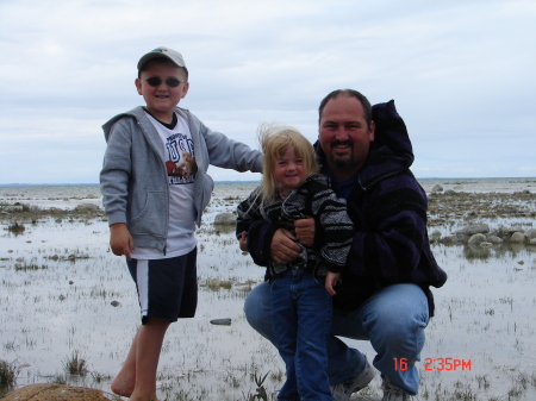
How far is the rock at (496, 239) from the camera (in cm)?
1240.6
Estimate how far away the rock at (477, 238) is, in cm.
1238.7
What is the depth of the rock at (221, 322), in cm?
629.3
